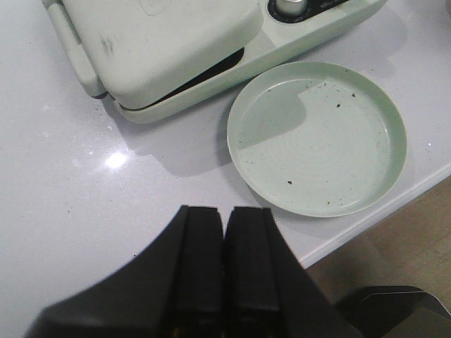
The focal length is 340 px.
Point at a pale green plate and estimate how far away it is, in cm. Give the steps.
Location: (317, 139)
Endpoints: (227, 139), (406, 139)
Size in pixels = 406 − 227 = 179 px
Physical size ≈ 18.2 cm
Distance from the camera = focal length × physical size ÷ size in pixels = 340 × 18.2 ÷ 179 = 34.6 cm
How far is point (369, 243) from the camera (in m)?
1.08
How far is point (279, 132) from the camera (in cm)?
38.1
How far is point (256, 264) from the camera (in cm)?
8.4
